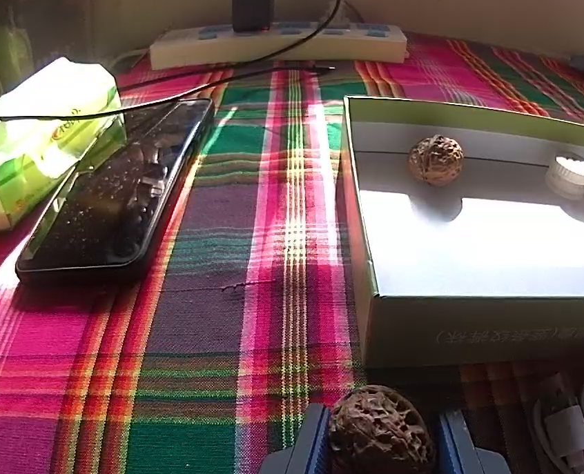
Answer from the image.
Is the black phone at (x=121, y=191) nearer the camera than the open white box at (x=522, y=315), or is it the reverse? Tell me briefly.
The open white box sits closer.
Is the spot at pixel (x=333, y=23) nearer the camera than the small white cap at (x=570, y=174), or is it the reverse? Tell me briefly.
The small white cap at (x=570, y=174) sits closer.
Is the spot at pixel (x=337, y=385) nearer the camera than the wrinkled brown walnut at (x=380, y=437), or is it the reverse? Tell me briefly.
The wrinkled brown walnut at (x=380, y=437) sits closer.
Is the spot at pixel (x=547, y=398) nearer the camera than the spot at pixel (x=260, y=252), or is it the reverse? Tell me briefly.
The spot at pixel (x=547, y=398) sits closer.
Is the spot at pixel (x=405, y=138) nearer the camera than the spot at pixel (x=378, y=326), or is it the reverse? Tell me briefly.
The spot at pixel (x=378, y=326) sits closer.
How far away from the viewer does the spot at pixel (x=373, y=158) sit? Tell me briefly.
I'd say 23.5 centimeters.
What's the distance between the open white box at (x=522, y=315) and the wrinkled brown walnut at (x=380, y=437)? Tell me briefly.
Looks like 6.1 centimeters.
